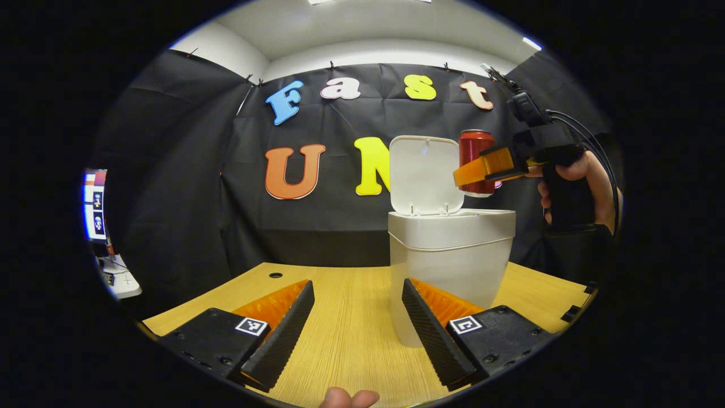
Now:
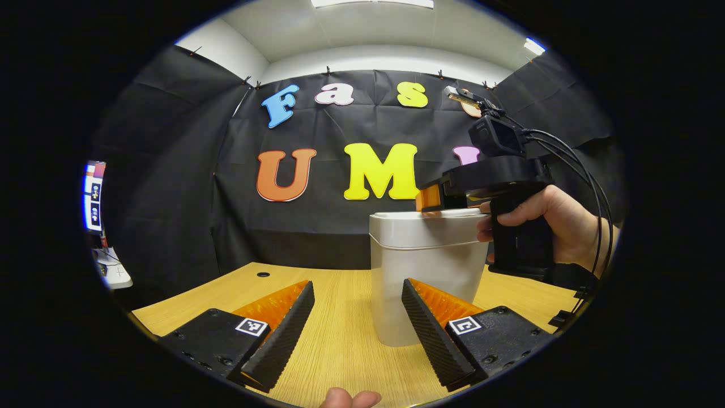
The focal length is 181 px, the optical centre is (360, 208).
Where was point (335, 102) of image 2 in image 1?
[341, 97]
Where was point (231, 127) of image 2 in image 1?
[236, 126]
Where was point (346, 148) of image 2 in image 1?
[356, 143]
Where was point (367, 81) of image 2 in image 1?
[373, 74]
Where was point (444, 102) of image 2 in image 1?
[452, 94]
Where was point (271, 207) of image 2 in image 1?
[281, 206]
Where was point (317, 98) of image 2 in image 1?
[323, 93]
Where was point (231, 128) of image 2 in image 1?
[235, 127]
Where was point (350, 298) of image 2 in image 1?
[367, 297]
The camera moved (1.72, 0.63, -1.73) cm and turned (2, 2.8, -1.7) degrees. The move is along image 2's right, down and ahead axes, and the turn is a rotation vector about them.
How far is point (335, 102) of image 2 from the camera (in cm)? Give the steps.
Match in image 1: (341, 97)
Lens distortion: too large to triangulate
Depth: about 78.1 cm
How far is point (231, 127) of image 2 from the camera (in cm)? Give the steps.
Match in image 1: (236, 126)
Lens distortion: too large to triangulate
Depth: about 69.9 cm
